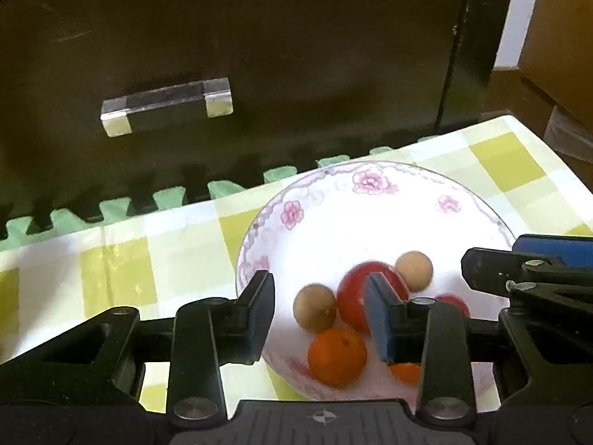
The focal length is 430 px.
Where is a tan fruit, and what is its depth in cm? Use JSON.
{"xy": [315, 308], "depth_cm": 23.6}
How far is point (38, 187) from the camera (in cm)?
28.8
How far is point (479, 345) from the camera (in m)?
0.092
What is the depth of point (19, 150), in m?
0.261
